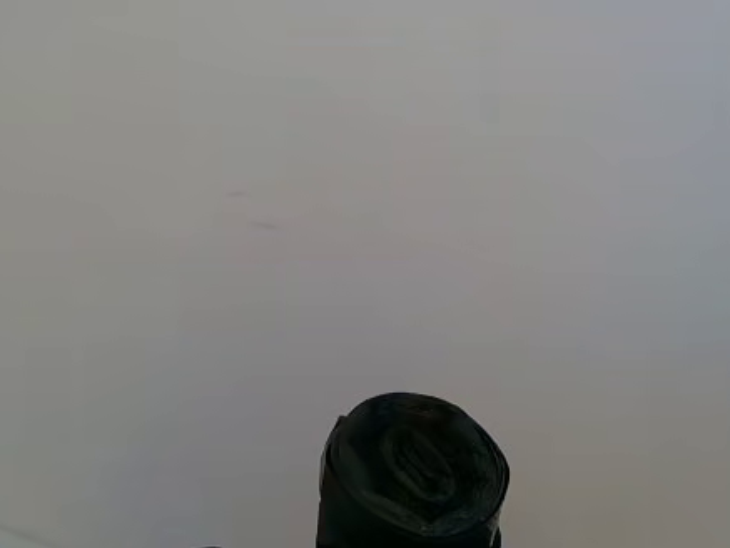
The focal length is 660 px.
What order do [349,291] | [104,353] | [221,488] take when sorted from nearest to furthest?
[349,291], [221,488], [104,353]

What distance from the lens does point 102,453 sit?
0.622 m

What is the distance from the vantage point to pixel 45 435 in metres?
0.651

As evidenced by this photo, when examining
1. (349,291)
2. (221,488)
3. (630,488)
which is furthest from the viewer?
(221,488)

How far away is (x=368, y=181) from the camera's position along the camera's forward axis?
1.611 ft

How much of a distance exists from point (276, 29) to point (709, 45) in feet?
0.990

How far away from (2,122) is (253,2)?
0.950 ft

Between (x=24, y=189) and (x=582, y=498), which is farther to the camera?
(x=24, y=189)

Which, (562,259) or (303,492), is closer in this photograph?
(562,259)

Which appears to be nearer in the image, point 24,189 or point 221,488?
point 221,488

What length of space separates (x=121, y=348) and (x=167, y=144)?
18.8cm

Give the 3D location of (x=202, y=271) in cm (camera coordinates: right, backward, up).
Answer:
(-13.6, -55.9, 0.1)

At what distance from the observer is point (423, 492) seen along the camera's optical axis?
13.2 cm

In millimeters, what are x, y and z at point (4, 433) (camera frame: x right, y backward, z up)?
(-370, -676, -164)

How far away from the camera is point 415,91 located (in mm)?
470

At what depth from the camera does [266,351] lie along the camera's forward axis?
538 mm

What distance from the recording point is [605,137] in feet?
1.371

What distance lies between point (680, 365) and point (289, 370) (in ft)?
0.950

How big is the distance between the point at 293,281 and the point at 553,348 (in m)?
0.207

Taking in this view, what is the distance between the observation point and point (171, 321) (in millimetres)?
575

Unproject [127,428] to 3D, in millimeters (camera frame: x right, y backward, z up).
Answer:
(-218, -606, -143)

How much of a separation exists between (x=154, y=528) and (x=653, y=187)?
516 millimetres

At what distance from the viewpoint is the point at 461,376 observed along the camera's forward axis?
1.543 feet
